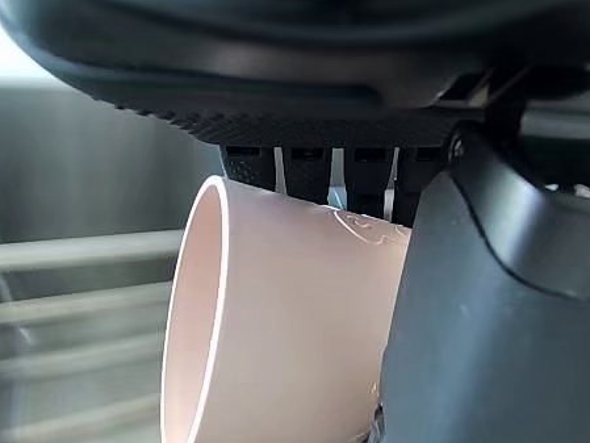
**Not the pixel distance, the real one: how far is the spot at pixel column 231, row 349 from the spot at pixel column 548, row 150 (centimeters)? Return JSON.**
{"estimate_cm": 7.4}

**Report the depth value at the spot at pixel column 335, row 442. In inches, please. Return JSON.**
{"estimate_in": 4.1}

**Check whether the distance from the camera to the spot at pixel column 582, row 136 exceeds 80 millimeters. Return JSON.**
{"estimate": false}

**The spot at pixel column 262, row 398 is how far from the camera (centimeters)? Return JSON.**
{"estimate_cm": 9.4}

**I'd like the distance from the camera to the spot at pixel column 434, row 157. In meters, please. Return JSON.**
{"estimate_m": 0.123}

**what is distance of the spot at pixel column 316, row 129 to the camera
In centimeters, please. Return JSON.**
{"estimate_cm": 8.5}

